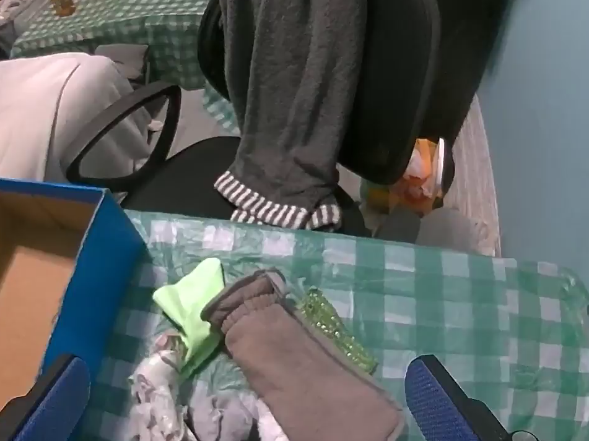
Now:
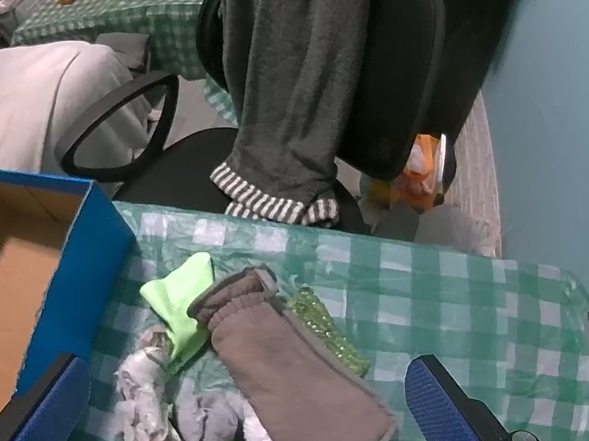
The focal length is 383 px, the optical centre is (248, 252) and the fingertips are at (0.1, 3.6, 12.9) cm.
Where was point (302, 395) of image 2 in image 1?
[313, 393]
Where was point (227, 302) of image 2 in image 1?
[240, 305]
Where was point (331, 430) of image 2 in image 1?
[342, 426]
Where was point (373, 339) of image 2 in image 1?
[379, 338]
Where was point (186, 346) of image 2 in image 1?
[199, 349]
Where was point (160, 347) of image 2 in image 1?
[174, 350]
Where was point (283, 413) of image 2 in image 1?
[296, 411]
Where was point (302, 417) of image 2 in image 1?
[314, 414]
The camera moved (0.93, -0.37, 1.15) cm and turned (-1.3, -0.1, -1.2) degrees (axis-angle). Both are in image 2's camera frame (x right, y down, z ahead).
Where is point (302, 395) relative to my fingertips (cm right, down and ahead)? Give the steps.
Match in image 1: (313, 393)
Lens distortion: small
With the camera's turn undone = (313, 393) rotated by (1.3, 0.1, 1.2) degrees = (310, 385)
Shift in y = 385 − 395 = -10 px
Pixels from centre = 385 − 252 = 133 px
Depth = (focal length × move down − pixels from centre × move ahead) / shift = (383 × (-0.37) − 133 × 1.15) / (-10) = (-141.71 − 152.95) / (-10) = -294.66 / (-10) = 29.5 cm
Right of the camera ≈ 4.5 cm
Down from the camera ≈ 11.7 cm
Offset = (right, down, depth) − fingertips = (4.5, 11.7, 29.5) − (0.1, 3.6, 12.9) = (4.4, 8.1, 16.6) cm
If I closed now, would that point be between the fingertips? no
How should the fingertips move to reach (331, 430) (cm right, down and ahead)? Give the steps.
Match in image 1: (342, 426)
Lens distortion: too large to triangulate
Estimated depth ≈ 27.8 cm
Right of the camera ≈ 6.7 cm
Down from the camera ≈ 14.3 cm
Offset = (right, down, depth) − fingertips = (6.7, 14.3, 27.8) − (0.1, 3.6, 12.9) = (6.6, 10.7, 14.9) cm
If I closed now, would that point be between the fingertips? no
